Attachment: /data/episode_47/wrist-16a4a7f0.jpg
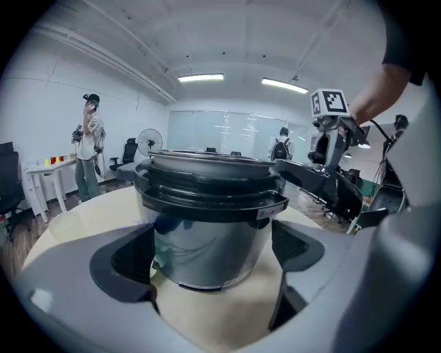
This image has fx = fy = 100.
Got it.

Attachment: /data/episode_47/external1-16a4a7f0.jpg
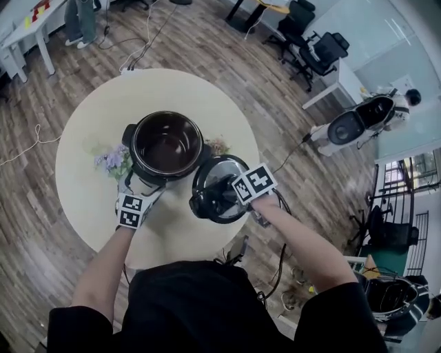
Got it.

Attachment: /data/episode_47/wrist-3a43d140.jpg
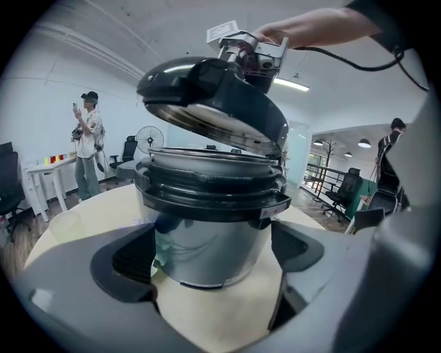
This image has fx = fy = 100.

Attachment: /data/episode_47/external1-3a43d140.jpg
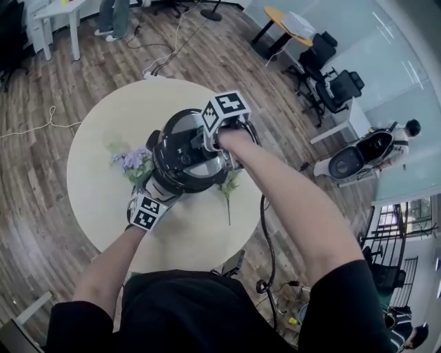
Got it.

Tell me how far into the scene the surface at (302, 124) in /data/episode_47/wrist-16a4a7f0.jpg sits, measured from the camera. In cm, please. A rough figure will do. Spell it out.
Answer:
three hundred twenty centimetres
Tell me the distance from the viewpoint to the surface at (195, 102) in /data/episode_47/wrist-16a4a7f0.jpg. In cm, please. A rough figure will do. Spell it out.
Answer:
three hundred fifty-seven centimetres
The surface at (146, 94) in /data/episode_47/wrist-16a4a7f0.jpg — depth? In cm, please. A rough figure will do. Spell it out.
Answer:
two hundred fifty-seven centimetres
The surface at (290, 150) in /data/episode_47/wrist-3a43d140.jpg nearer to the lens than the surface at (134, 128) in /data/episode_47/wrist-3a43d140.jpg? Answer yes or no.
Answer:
no
